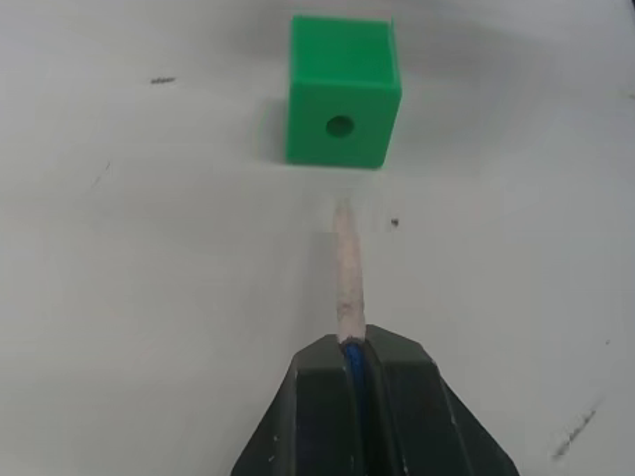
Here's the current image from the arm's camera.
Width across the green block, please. 2.8 cm
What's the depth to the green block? 13.6 cm
